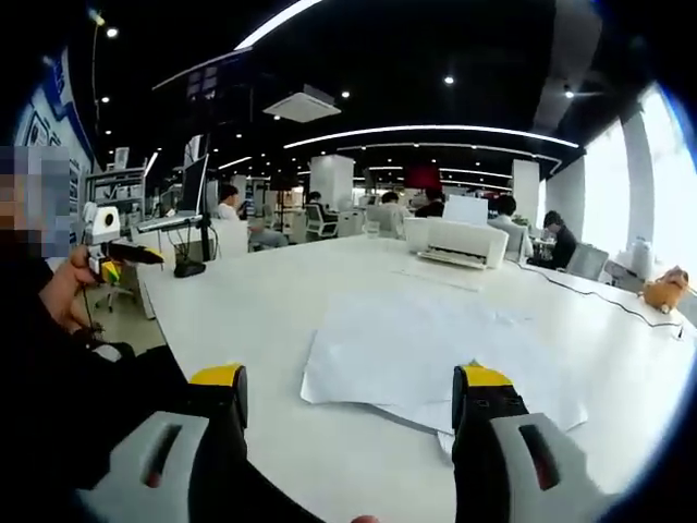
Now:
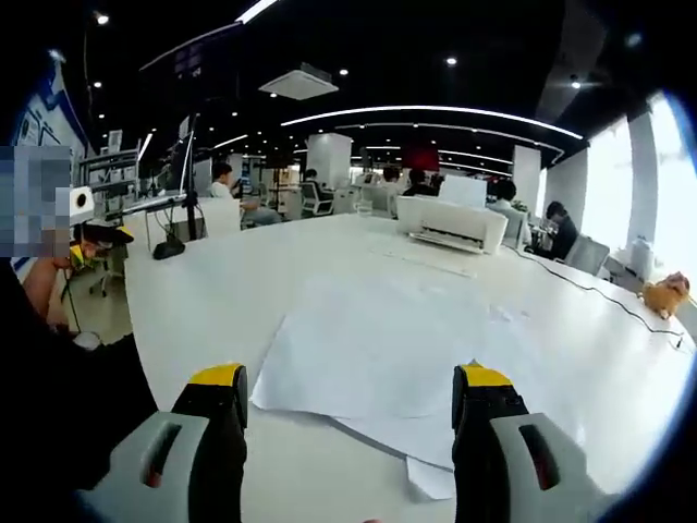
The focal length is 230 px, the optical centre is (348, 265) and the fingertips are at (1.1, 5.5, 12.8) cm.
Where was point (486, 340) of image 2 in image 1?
[494, 343]
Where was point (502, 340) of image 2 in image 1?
[509, 342]
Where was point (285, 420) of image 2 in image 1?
[332, 410]
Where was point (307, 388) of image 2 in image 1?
[348, 383]
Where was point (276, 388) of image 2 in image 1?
[321, 385]
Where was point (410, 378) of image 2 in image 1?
[431, 372]
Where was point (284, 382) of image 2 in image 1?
[328, 381]
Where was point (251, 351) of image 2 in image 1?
[288, 357]
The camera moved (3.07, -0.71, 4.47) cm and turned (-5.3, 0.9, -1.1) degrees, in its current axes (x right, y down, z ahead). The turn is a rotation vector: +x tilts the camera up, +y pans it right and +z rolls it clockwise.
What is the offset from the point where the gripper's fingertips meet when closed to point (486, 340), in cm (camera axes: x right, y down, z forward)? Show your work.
Match in image 1: (494, 343)
Lens distortion: too large to triangulate
Estimated depth ≈ 26.0 cm
Right of the camera ≈ 18.7 cm
Down from the camera ≈ 10.3 cm
From the fingertips = (right, down, depth) - fingertips = (18.7, 10.3, 26.0) - (1.1, 5.5, 12.8) = (17.6, 4.8, 13.2) cm
Is that point where the fingertips would close? no
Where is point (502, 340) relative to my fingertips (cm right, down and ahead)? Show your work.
Match in image 1: (509, 342)
Lens distortion: too large to triangulate
Estimated depth ≈ 25.7 cm
Right of the camera ≈ 21.6 cm
Down from the camera ≈ 10.6 cm
From the fingertips = (right, down, depth) - fingertips = (21.6, 10.6, 25.7) - (1.1, 5.5, 12.8) = (20.5, 5.1, 12.9) cm
Is that point where the fingertips would close? no
